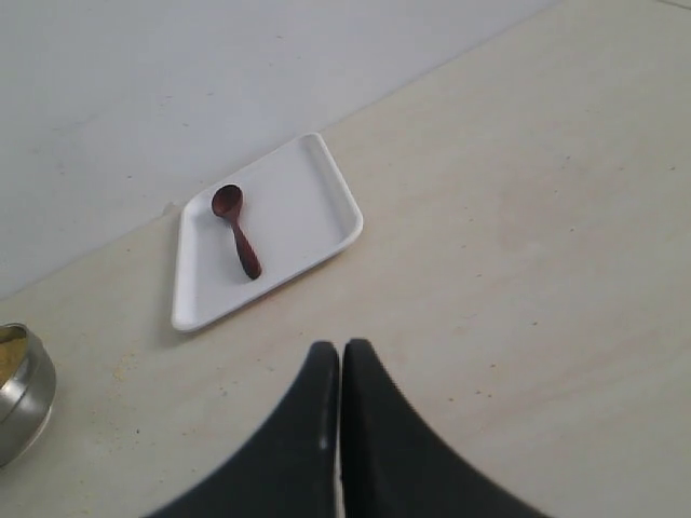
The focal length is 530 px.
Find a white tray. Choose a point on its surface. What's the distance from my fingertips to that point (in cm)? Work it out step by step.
Where the fingertips would meet: pixel (340, 377), depth ≈ 12.0 cm
White tray: pixel (300, 216), depth ≈ 53.8 cm
Forward = object depth - fingertip depth = 53.8 - 12.0 = 41.8 cm
Right of the fingertips ≈ -4.2 cm
Down from the fingertips ≈ -5.2 cm
Total distance = sqrt(forward^2 + right^2 + down^2) = sqrt(41.8^2 + (-4.2)^2 + (-5.2)^2) = 42.3 cm
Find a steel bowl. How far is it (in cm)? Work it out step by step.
Position in the image: (27, 394)
Edge pixels: (28, 329), (28, 446)
Size in pixels = 446 - 329 = 117 px
Real size ≈ 9.6 cm
Distance from the camera = focal length * real size / size in pixels = 530 * 9.6 / 117 = 43.5 cm
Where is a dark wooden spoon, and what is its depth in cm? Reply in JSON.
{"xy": [227, 204], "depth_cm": 60.7}
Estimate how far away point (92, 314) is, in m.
0.58
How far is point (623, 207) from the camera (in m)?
0.36
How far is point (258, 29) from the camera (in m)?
0.59
